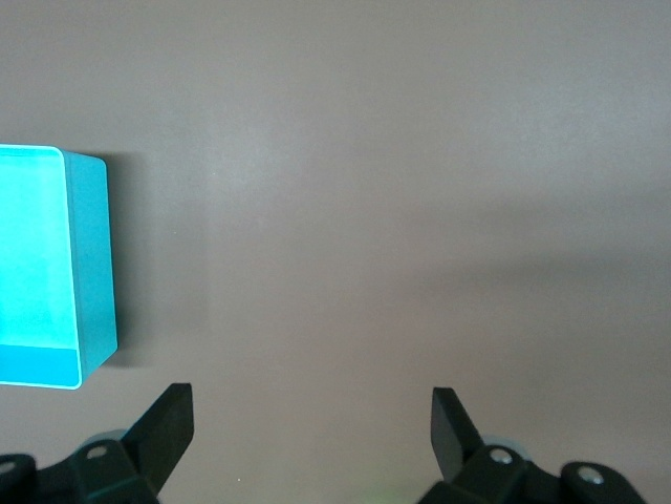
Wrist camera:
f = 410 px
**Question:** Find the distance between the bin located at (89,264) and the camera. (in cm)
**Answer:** 56.6 cm

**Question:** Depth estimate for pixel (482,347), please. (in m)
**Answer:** 0.604 m

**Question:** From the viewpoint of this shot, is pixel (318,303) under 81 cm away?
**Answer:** Yes

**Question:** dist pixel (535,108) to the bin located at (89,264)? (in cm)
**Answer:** 64.9 cm

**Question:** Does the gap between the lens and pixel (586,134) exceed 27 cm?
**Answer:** Yes

